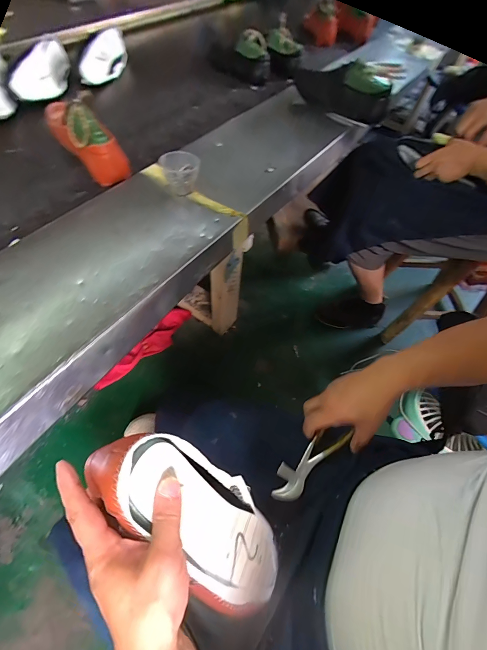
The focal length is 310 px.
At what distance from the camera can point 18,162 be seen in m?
0.64

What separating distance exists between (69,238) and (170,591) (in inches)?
17.94

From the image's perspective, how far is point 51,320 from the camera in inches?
15.59

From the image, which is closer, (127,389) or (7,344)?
(7,344)

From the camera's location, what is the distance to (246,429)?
19.71 inches

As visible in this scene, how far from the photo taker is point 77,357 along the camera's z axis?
0.37 metres

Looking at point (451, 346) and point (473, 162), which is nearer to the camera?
point (451, 346)

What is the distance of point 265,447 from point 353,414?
5.88 inches

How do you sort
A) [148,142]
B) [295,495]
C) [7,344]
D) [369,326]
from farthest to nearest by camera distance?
[369,326] > [148,142] > [295,495] > [7,344]

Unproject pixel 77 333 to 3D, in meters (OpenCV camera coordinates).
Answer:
(-0.211, 0.011, 0.390)

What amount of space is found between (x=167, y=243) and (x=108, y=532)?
0.37 meters

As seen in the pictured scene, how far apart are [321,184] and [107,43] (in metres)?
0.72

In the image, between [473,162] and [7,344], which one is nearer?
[7,344]

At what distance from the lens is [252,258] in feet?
4.40

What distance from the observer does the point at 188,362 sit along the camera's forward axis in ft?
3.71

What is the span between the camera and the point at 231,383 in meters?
1.12

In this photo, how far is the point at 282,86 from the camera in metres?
0.91

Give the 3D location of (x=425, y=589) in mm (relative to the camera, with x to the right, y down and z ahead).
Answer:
(146, 212, 246)

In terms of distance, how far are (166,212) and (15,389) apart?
1.126 feet

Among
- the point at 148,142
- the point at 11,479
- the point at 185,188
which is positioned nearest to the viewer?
the point at 185,188

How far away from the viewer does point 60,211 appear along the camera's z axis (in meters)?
0.57

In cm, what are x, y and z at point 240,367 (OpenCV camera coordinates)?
(-1.1, 15.8, 113.2)

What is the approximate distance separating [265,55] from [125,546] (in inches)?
43.94
